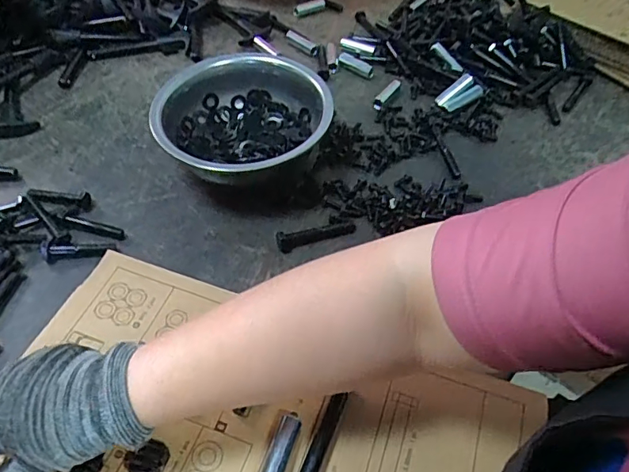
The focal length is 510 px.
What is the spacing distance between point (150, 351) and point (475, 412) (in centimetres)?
23.3

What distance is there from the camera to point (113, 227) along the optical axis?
1.548 feet

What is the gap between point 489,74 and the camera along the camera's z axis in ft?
2.11

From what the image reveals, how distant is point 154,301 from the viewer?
41.8 cm

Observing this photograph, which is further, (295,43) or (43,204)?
(295,43)

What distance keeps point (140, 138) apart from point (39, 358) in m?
0.31

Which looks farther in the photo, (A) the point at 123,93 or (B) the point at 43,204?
(A) the point at 123,93

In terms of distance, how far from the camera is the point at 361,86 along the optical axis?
0.67 metres

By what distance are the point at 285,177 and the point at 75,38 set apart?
1.216 feet

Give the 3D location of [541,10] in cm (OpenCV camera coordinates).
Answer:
(31.8, -31.6, 70.8)

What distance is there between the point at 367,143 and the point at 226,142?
0.510 ft

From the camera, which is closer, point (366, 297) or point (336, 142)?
point (366, 297)

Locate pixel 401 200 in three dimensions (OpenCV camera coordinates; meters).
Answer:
(0.086, -0.035, 0.502)

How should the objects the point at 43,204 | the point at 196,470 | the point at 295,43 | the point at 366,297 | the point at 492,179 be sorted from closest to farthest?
the point at 366,297 < the point at 196,470 < the point at 43,204 < the point at 492,179 < the point at 295,43

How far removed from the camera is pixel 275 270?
450 mm

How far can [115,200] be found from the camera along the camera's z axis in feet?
1.66

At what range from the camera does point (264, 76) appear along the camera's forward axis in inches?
22.22

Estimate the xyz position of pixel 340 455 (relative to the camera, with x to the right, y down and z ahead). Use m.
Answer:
(0.018, 0.149, 0.343)

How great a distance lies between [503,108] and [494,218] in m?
0.41

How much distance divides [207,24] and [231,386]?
0.60 m

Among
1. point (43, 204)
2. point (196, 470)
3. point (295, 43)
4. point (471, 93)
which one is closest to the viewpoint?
point (196, 470)

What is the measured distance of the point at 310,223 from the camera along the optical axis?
1.583 ft

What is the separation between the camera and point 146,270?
434 mm
